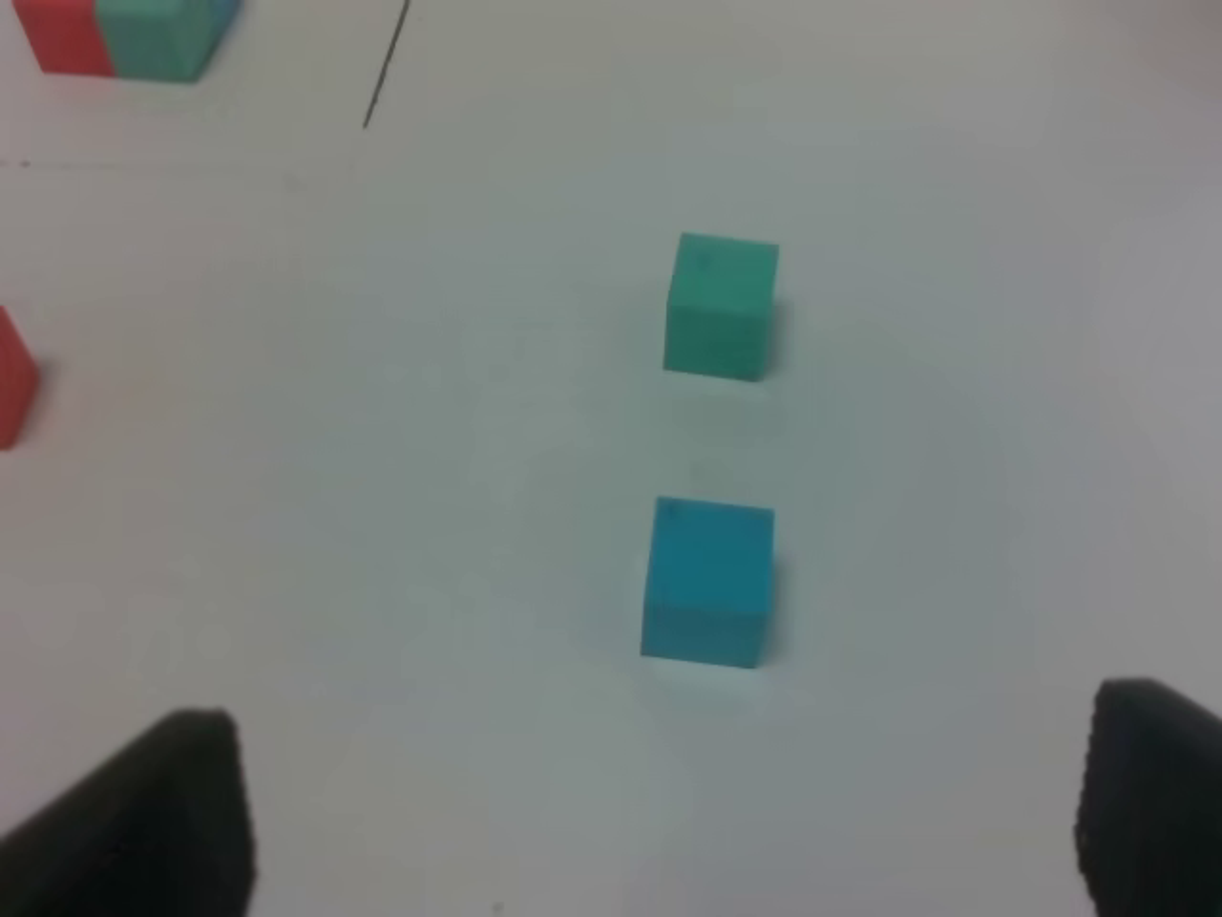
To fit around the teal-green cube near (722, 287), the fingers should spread 0.04 meters.
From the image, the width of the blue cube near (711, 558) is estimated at 0.04 meters.
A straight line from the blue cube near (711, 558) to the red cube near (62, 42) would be 0.44 meters long.
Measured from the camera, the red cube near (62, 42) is 0.59 meters away.
